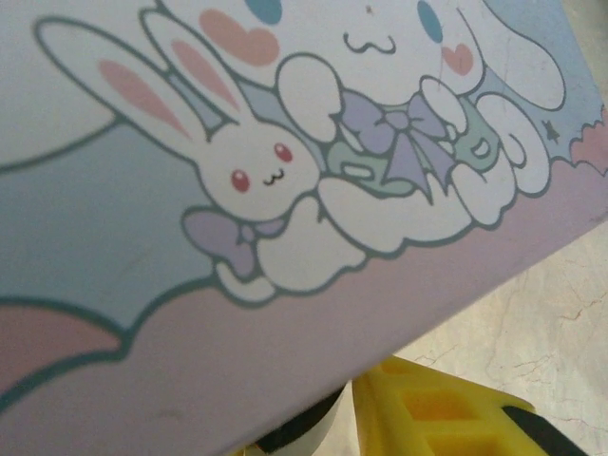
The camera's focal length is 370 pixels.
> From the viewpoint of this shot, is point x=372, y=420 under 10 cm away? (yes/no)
Yes
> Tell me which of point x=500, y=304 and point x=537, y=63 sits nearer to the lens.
Point x=537, y=63
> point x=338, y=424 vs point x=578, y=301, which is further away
Point x=578, y=301
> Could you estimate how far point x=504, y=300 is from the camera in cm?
17.8 cm
